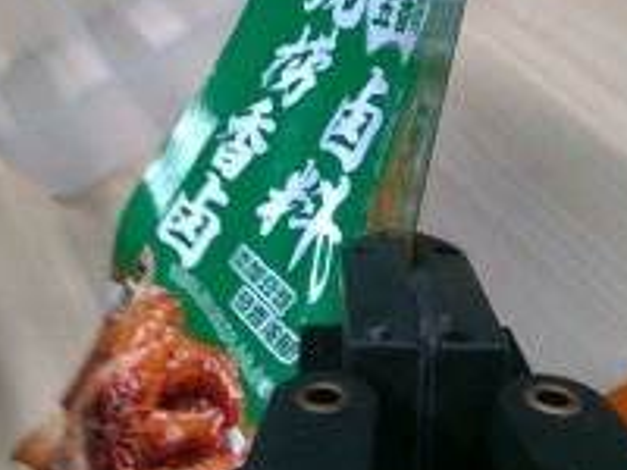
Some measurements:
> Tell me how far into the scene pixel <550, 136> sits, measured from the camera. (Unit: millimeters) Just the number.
270
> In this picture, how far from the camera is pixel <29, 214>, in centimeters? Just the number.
31.1
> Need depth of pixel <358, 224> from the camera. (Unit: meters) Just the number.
0.158
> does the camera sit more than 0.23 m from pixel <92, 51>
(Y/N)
Y.
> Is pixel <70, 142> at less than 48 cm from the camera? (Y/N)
Y.
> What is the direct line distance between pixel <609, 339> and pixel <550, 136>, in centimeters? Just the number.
9.0
